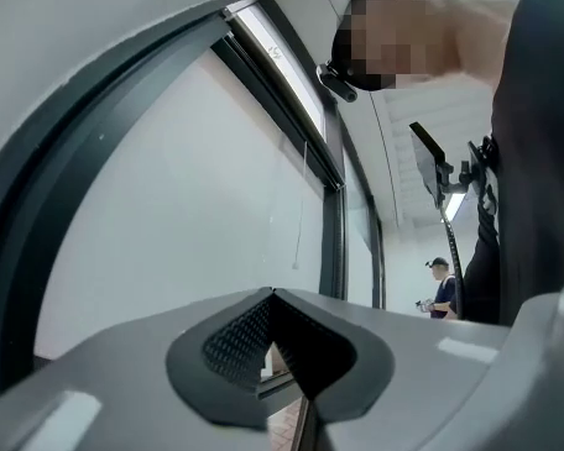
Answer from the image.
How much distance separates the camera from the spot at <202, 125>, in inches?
Close to 14.0 inches.

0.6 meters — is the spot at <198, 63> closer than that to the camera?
yes

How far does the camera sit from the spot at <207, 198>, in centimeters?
It's roughly 36.7 centimeters from the lens.

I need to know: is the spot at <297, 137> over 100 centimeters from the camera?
no

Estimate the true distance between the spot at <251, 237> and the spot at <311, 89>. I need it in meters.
I get 1.353 meters.

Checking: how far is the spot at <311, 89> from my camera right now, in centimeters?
Roughly 122.2 centimeters.

